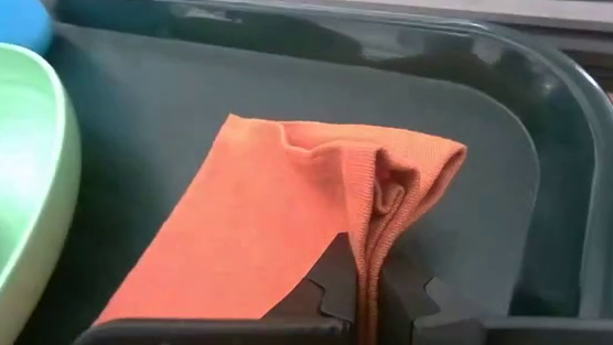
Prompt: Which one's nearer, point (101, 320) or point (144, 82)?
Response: It looks like point (101, 320) is nearer.

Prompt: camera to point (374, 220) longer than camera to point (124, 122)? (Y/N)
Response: N.

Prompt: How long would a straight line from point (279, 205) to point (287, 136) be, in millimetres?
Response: It comes to 28mm.

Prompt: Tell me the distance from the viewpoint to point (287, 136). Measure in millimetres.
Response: The camera is 146mm from point (287, 136).

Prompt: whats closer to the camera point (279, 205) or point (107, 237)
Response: That's point (279, 205).

